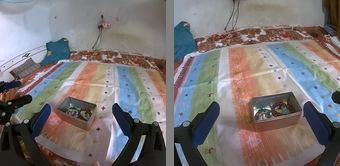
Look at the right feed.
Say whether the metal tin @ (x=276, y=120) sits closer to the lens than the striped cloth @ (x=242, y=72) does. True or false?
true
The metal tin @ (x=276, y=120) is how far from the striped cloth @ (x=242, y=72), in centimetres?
about 34.1 centimetres
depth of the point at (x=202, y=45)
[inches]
about 33.1 inches
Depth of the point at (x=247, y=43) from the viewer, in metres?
about 0.859 metres
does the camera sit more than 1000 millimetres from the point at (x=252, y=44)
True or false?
false
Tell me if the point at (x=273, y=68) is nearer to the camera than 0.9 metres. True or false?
true
